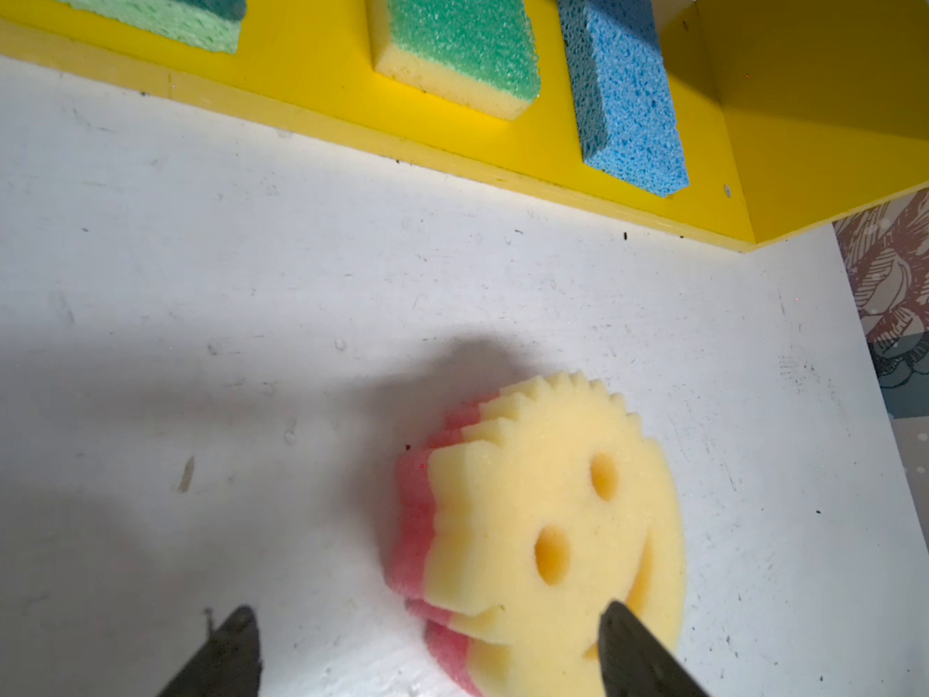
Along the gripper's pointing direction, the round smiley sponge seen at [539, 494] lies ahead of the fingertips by five centimetres.
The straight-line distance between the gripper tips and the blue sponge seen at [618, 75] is twenty-six centimetres.
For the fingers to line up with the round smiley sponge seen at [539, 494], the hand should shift three centimetres right.
